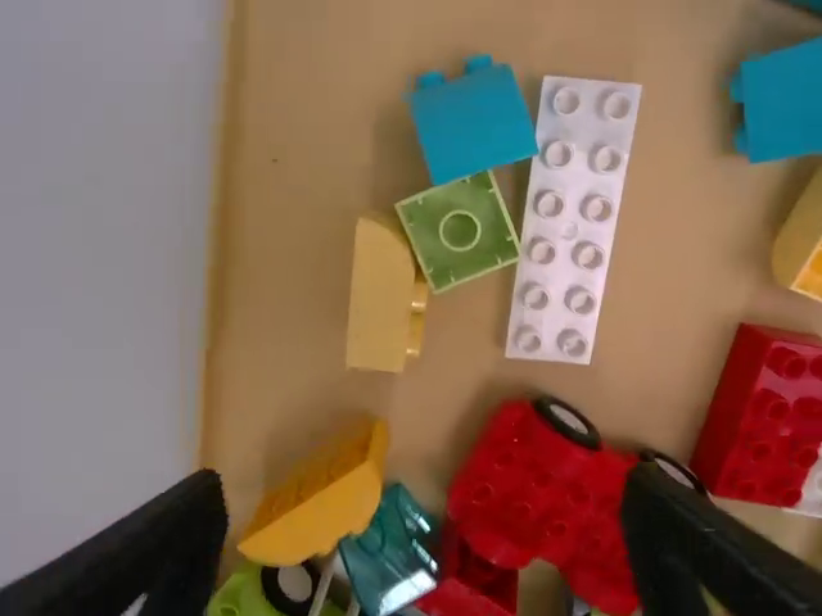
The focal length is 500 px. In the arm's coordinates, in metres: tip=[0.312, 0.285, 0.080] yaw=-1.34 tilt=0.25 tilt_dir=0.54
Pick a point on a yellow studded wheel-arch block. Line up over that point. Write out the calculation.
Yellow studded wheel-arch block: pixel (798, 247)
Where the gripper would land: (444, 343)
Error right in the image ≈ 0.119 m
Error up in the image ≈ 0.040 m
Image right, in the arm's axes = (cos(yaw), sin(yaw)) = (cos(-1.34), sin(-1.34)) = (0.229, -0.973)
Image up, in the arm's axes = (-sin(yaw), cos(yaw)) = (0.973, 0.229)
Move = error right × image right + error up × image up = 0.119 × (0.229, -0.973) + 0.040 × (0.973, 0.229) = (0.066, -0.107) m
Target = tip + move = (0.312, 0.285) + (0.066, -0.107) = (0.378, 0.178) m
Length of the move = √(0.066² + (-0.107)²) = 0.126 m
Already lined up (within 0.02 m)? 0.126 ≥ 0.02, so no
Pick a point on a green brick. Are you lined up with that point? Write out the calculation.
Green brick: pixel (457, 225)
Where the gripper would land: (444, 343)
Error right in the image ≈ 0.005 m
Error up in the image ≈ 0.047 m
Image right, in the arm's axes = (cos(yaw), sin(yaw)) = (cos(-1.34), sin(-1.34)) = (0.229, -0.973)
Image up, in the arm's axes = (-sin(yaw), cos(yaw)) = (0.973, 0.229)
Move = error right × image right + error up × image up = 0.005 × (0.229, -0.973) + 0.047 × (0.973, 0.229) = (0.047, 0.006) m
Target = tip + move = (0.312, 0.285) + (0.047, 0.006) = (0.359, 0.291) m
Length of the move = √(0.047² + 0.006²) = 0.047 m
Lined up (within 0.02 m)? 0.047 ≥ 0.02, so no
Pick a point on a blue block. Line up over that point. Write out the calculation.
Blue block: pixel (472, 118)
Where the gripper would land: (444, 343)
Error right in the image ≈ 0.009 m
Error up in the image ≈ 0.078 m
Image right, in the arm's axes = (cos(yaw), sin(yaw)) = (cos(-1.34), sin(-1.34)) = (0.229, -0.973)
Image up, in the arm's axes = (-sin(yaw), cos(yaw)) = (0.973, 0.229)
Move = error right × image right + error up × image up = 0.009 × (0.229, -0.973) + 0.078 × (0.973, 0.229) = (0.078, 0.009) m
Target = tip + move = (0.312, 0.285) + (0.078, 0.009) = (0.390, 0.294) m
Length of the move = √(0.078² + 0.009²) = 0.079 m
Already lined up (within 0.02 m)? 0.079 ≥ 0.02, so no
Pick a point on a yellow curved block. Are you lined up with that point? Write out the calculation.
Yellow curved block: pixel (326, 501)
Where the gripper would land: (444, 343)
Error right in the image ≈ -0.042 m
Error up in the image ≈ -0.054 m
Image right, in the arm's axes = (cos(yaw), sin(yaw)) = (cos(-1.34), sin(-1.34)) = (0.229, -0.973)
Image up, in the arm's axes = (-sin(yaw), cos(yaw)) = (0.973, 0.229)
Move = error right × image right + error up × image up = -0.042 × (0.229, -0.973) + (-0.054) × (0.973, 0.229) = (-0.062, 0.028) m
Target = tip + move = (0.312, 0.285) + (-0.062, 0.028) = (0.250, 0.313) m
Length of the move = √((-0.062)² + 0.028²) = 0.068 m
Lined up (within 0.02 m)? 0.068 ≥ 0.02, so no
